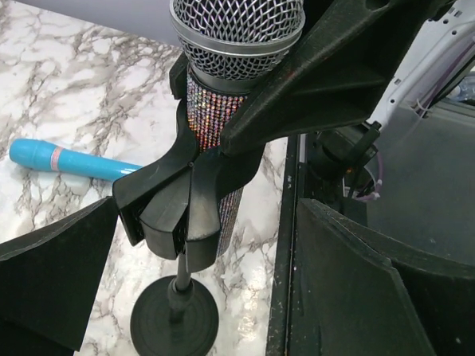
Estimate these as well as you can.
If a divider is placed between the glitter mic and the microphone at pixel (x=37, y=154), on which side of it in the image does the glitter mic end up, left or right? Right
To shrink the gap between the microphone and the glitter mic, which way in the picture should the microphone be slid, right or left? Right
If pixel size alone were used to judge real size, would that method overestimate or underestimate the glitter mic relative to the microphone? Overestimate
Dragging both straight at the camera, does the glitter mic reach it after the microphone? No
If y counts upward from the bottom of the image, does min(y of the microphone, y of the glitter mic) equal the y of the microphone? Yes
